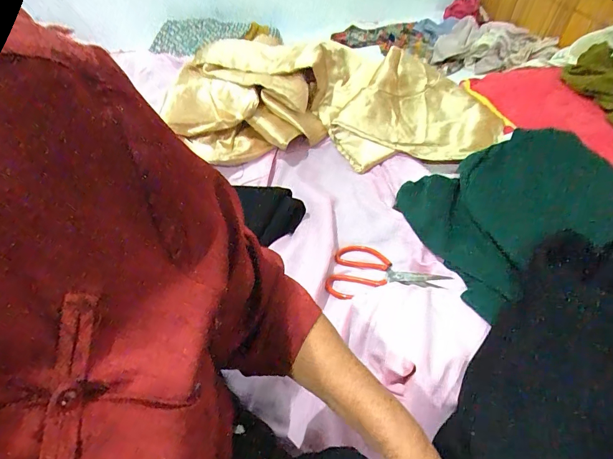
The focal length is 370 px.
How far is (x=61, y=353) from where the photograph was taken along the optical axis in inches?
6.82

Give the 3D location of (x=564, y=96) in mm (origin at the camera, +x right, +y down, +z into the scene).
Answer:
(494, -254, 713)

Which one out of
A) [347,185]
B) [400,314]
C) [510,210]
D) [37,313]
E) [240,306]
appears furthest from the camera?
[347,185]

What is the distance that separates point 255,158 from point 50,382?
2.289 ft

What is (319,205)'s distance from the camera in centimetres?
75.1

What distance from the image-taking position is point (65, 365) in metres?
0.173

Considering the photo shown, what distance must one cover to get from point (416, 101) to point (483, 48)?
38.1 cm

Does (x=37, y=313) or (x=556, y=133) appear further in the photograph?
(x=556, y=133)

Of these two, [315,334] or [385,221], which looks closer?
[315,334]

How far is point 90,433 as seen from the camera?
0.173 metres

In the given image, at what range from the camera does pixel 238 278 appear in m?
0.324

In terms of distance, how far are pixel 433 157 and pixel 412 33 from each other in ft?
2.556

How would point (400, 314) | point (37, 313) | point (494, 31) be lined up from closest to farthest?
1. point (37, 313)
2. point (400, 314)
3. point (494, 31)

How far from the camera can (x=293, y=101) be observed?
2.533ft

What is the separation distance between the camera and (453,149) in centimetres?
79.5

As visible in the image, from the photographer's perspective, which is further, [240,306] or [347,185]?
[347,185]

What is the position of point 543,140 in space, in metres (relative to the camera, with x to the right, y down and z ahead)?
(0.382, -0.143, 0.601)

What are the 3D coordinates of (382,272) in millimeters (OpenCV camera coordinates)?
(129, 72, 632)

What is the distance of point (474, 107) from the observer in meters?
0.797

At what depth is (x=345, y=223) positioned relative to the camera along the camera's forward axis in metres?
0.718

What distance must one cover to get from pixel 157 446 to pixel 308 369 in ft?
0.636

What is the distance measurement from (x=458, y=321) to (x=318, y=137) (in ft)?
1.640

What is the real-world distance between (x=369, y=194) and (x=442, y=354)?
0.357 metres
